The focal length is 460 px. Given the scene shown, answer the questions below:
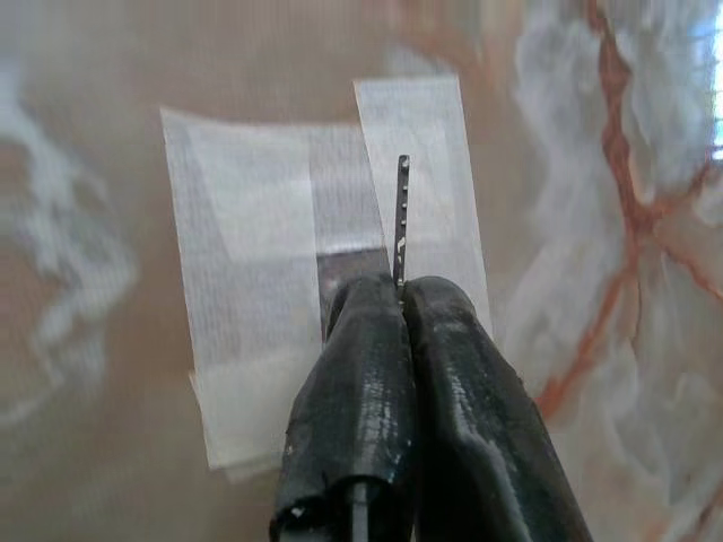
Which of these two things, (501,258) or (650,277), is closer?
(501,258)

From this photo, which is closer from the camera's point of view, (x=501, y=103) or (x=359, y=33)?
(x=359, y=33)

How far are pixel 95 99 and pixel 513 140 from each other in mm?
119

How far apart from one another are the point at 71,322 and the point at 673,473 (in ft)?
0.87

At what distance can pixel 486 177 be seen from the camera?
0.478 ft

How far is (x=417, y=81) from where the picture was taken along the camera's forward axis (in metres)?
0.13

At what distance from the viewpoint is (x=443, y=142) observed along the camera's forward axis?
0.14 m

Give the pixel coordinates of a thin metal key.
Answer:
(399, 213)

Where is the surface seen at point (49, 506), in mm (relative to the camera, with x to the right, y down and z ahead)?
(-73, 58, 108)

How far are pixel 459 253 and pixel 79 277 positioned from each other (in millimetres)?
104

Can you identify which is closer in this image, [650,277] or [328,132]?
[328,132]

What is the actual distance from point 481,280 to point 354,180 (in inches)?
2.22

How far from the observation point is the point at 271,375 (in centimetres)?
12.5

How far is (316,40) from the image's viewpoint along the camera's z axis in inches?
4.63

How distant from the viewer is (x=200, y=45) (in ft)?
0.35

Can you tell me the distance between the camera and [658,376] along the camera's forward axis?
202mm

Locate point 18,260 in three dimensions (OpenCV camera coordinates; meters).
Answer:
(-0.073, 0.000, 0.098)

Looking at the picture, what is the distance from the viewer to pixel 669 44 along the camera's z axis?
0.17 m
